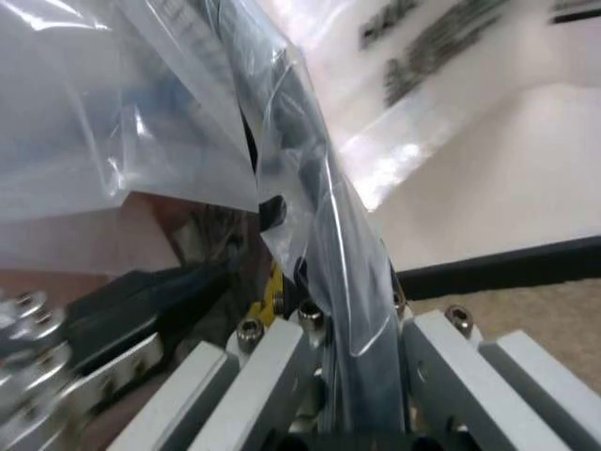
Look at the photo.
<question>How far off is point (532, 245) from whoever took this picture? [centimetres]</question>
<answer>36.9 cm.</answer>
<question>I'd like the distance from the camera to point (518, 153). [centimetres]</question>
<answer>32.8 cm.</answer>
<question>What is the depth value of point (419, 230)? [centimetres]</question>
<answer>41.6 cm.</answer>
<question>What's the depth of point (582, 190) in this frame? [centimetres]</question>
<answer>32.6 cm.</answer>
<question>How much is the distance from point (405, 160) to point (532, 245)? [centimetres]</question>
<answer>20.1 cm.</answer>
